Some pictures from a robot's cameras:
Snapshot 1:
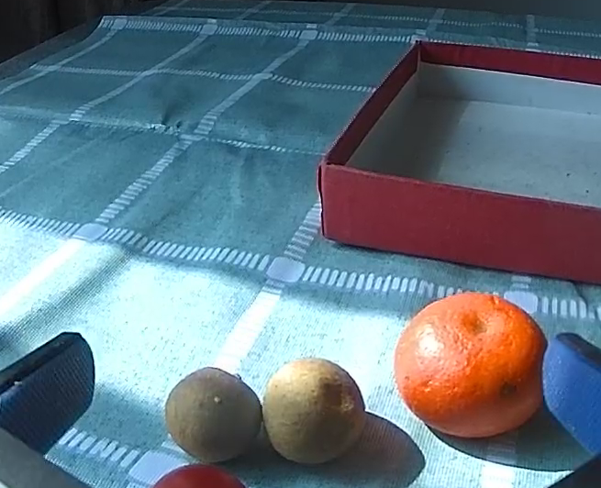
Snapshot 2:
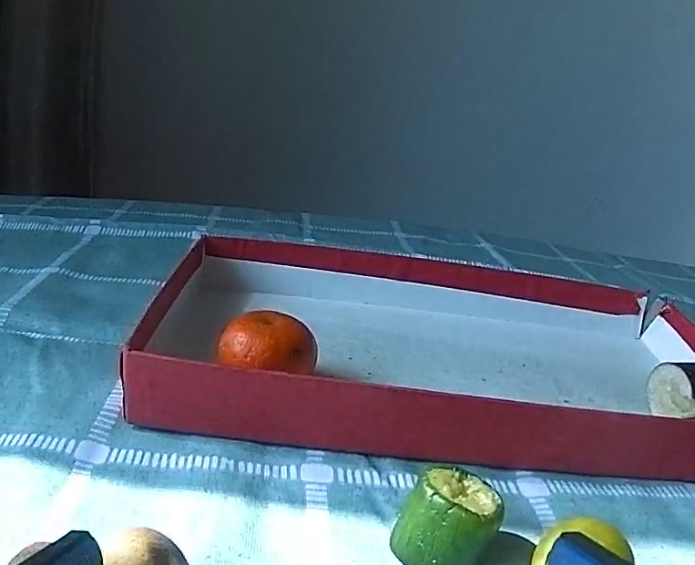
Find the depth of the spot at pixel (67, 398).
28.1 centimeters
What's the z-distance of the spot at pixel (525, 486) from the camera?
26.6 centimeters
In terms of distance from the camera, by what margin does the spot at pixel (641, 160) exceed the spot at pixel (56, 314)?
78.5 centimeters
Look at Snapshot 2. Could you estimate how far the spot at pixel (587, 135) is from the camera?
116.1 centimeters
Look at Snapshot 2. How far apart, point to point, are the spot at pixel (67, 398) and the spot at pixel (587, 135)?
109.0 centimeters
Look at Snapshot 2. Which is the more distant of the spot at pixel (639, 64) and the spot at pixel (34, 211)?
the spot at pixel (639, 64)
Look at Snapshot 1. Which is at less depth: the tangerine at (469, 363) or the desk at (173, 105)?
the tangerine
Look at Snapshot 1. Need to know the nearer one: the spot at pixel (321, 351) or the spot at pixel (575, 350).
the spot at pixel (575, 350)
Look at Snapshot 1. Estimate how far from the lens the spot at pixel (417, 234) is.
25.7 centimeters
